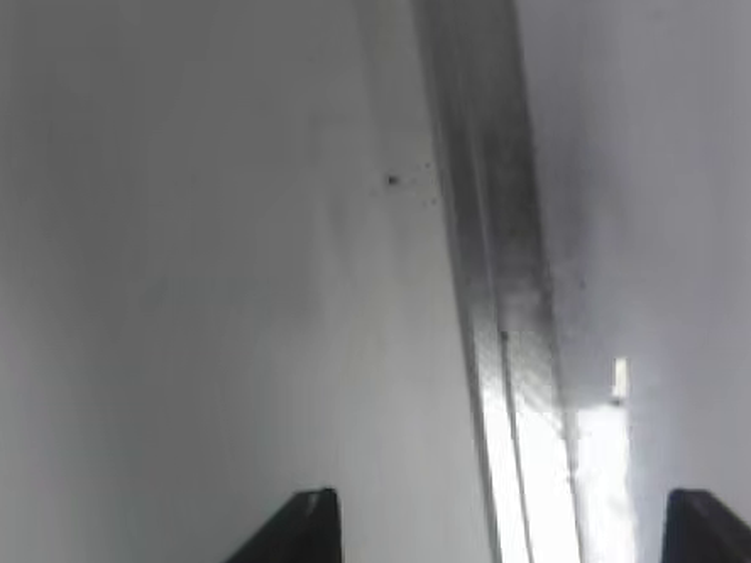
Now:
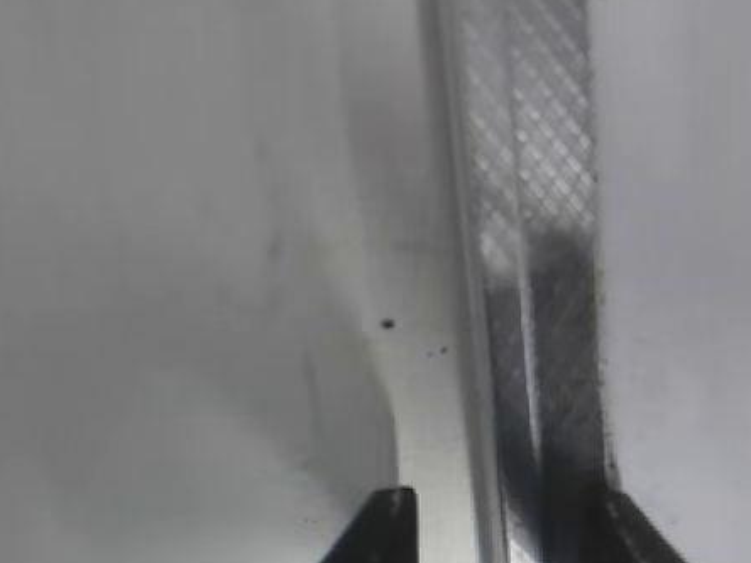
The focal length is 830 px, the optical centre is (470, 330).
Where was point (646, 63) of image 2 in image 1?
[578, 2]
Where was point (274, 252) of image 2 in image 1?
[329, 134]
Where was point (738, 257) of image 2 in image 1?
[651, 142]
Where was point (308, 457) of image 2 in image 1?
[349, 283]
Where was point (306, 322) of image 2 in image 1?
[349, 184]
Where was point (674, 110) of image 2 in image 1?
[598, 34]
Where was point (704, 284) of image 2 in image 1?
[627, 161]
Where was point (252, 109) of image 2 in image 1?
[317, 36]
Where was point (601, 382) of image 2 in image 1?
[554, 233]
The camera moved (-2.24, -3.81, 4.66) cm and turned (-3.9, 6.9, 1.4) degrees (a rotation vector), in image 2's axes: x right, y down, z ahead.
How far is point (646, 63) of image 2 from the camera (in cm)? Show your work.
Match in image 1: (578, 2)
Lens distortion: small
With the camera's turn undone = (578, 2) rotated by (3.9, -6.9, -1.4) degrees = (470, -64)
Parallax in x = 470 - 646 = -176 px
Pixels from centre = 470 - 470 = 0 px
Depth = (focal length * move right - pixels from centre * move ahead) / parallax = (830 * (-2.24) - 0 * 4.66) / (-176) = (-1859.2 - 0) / (-176) = -1859.2 / (-176) = 10.6 cm
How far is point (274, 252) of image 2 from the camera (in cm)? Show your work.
Match in image 1: (329, 134)
Lens distortion: small
With the camera's turn undone = (329, 134) rotated by (3.9, -6.9, -1.4) degrees = (214, 71)
Parallax in y = 71 - 252 = -181 px
Pixels from centre = 71 - 330 = -259 px
Depth = (focal length * move down - pixels from centre * move ahead) / parallax = (830 * (-3.81) - (-259) * 4.66) / (-181) = (-3162.3 - (-1206.94)) / (-181) = -1955.36 / (-181) = 10.8 cm
